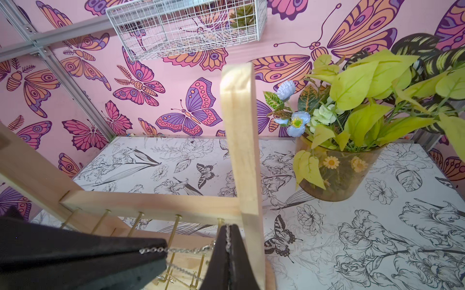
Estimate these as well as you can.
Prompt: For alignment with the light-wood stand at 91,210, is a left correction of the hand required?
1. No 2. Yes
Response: 2.

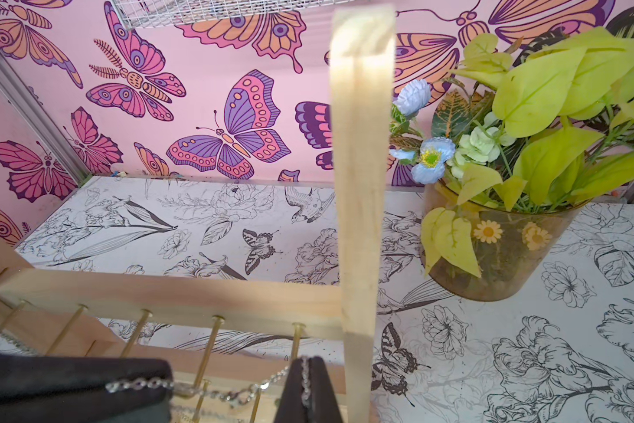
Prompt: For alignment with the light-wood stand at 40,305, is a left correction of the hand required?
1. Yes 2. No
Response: 1.

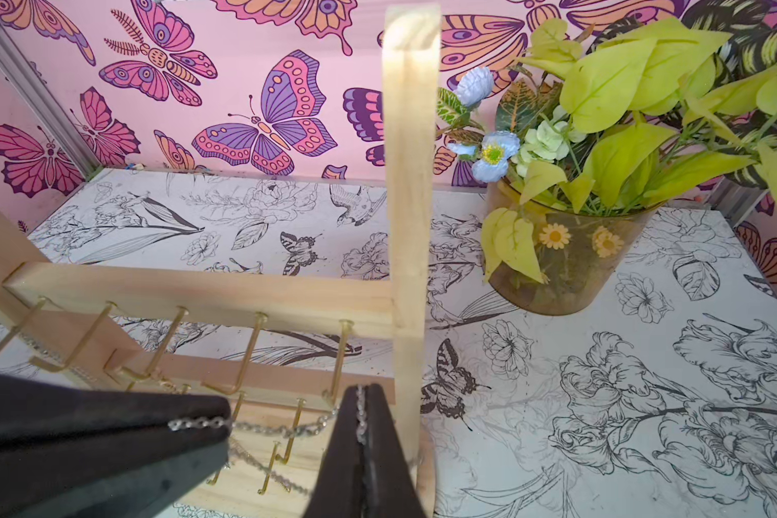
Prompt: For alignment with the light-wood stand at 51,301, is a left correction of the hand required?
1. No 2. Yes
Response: 2.

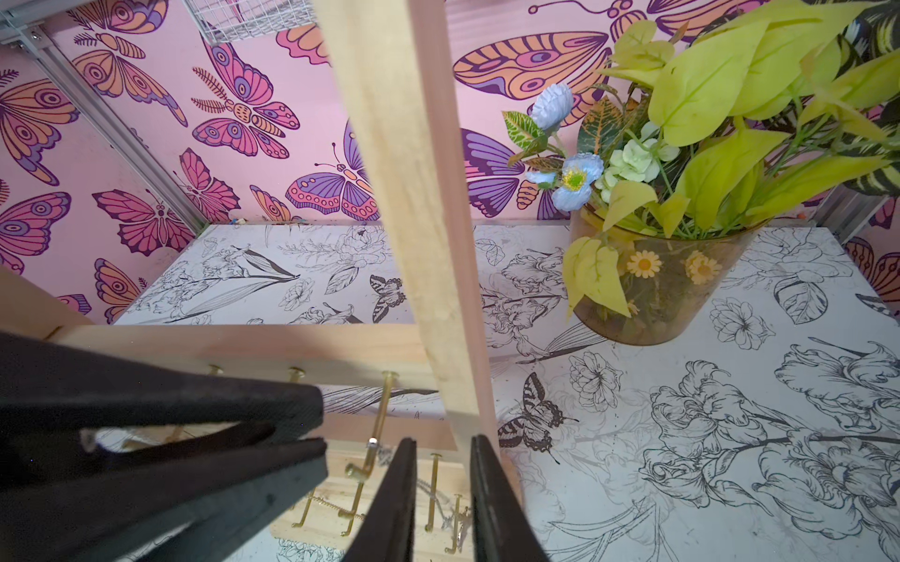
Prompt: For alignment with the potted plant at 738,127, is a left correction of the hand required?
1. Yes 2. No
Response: 2.

